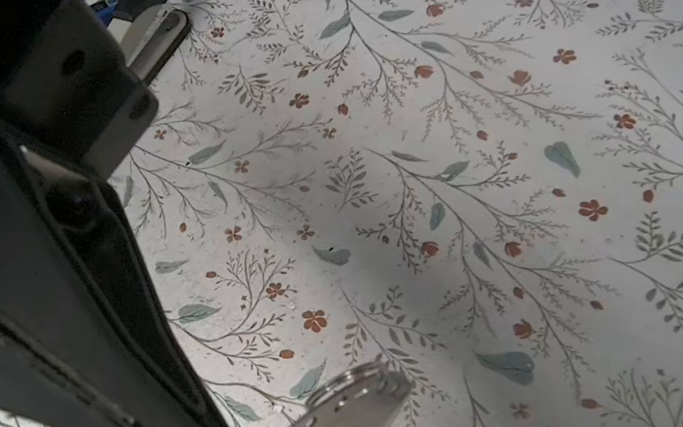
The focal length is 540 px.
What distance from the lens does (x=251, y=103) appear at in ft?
1.593

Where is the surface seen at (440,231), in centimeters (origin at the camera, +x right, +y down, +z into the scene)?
(6.6, 1.4, 40.1)

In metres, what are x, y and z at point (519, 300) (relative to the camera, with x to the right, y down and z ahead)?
(0.110, 0.054, 0.368)

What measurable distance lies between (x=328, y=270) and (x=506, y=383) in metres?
0.132

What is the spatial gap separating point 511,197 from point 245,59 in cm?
26.6

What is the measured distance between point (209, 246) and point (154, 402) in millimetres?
314

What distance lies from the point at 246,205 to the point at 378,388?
1.000 ft

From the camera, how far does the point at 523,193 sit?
416 mm

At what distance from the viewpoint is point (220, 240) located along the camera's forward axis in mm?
404

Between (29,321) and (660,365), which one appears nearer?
(29,321)

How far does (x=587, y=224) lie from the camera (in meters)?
0.399

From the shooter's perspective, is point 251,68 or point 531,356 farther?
point 251,68

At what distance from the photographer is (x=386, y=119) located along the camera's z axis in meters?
0.465

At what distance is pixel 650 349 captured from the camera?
0.348 meters

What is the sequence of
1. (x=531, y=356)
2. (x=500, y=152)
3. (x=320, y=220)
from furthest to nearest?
(x=500, y=152) > (x=320, y=220) > (x=531, y=356)

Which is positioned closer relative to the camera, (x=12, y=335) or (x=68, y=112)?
(x=12, y=335)

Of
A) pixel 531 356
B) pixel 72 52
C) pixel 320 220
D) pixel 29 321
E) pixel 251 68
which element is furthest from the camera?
pixel 251 68

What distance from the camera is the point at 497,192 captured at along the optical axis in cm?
41.7

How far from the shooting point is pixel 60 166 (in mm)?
113

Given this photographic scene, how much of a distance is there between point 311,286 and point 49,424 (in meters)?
0.292

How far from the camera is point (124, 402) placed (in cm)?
9.2

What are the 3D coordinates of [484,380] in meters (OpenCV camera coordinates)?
(0.083, 0.096, 0.337)

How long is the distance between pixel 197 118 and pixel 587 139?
1.007 feet
